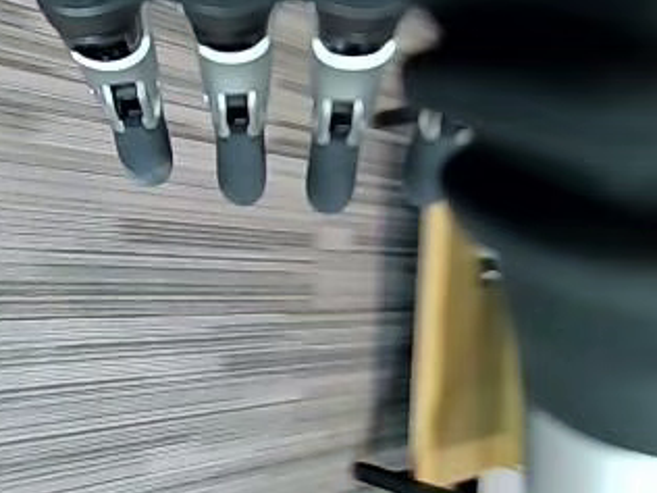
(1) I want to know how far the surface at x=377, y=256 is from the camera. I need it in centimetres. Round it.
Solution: 97 centimetres.
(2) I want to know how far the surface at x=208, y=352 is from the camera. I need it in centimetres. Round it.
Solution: 78 centimetres.
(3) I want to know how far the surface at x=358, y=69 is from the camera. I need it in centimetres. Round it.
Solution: 13 centimetres.
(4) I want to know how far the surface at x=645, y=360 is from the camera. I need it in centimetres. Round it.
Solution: 7 centimetres.
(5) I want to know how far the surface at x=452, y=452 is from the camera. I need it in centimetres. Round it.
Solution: 90 centimetres.
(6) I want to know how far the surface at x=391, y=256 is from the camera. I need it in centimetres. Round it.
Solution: 99 centimetres.
